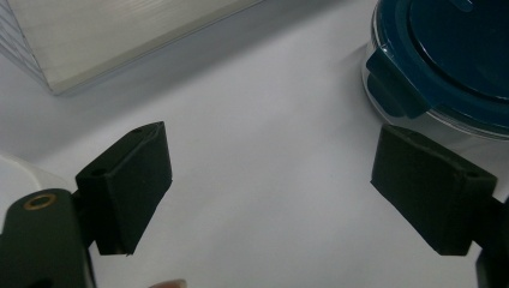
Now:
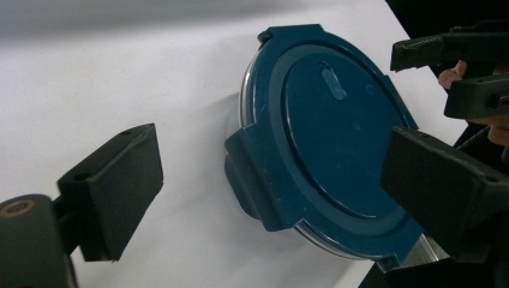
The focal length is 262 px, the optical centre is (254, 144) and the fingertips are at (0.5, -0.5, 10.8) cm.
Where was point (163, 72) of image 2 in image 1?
[299, 53]
